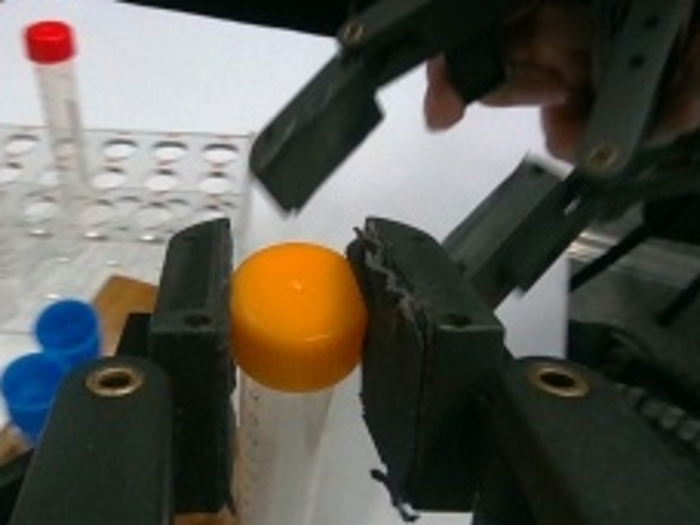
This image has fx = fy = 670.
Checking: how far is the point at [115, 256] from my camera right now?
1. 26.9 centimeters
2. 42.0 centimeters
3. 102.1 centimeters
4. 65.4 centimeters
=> 1
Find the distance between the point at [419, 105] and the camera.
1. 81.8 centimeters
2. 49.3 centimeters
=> 2
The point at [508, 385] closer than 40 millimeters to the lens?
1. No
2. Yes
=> 1
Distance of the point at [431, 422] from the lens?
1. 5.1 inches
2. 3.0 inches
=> 2
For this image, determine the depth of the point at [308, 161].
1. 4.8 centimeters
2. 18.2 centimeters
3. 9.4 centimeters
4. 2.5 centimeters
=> 2
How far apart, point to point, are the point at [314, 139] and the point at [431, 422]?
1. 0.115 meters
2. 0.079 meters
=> 1
